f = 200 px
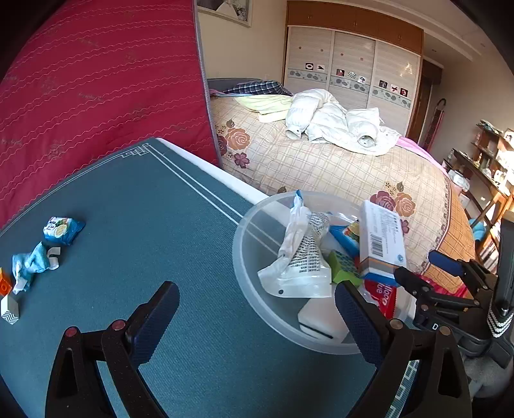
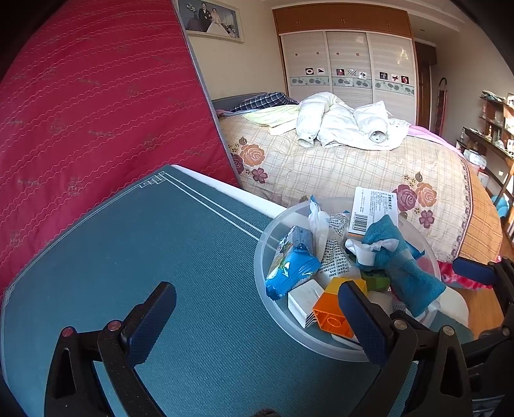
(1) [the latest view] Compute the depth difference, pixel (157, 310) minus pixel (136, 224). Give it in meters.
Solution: -0.256 m
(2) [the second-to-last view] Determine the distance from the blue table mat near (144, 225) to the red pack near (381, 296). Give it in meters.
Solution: 0.316 m
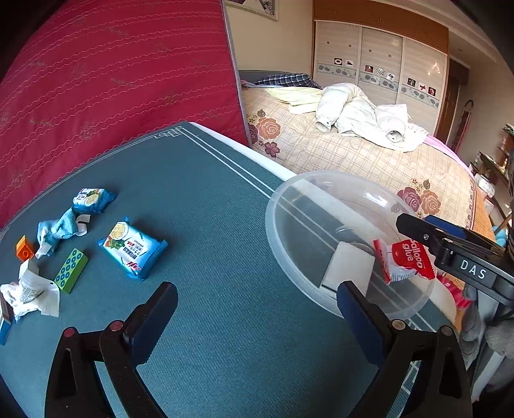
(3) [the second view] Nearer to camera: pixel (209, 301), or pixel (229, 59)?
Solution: Pixel (209, 301)
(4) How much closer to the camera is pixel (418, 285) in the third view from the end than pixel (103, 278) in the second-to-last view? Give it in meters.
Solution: 0.102 m
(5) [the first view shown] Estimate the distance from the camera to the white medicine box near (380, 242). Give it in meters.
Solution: 0.193 m
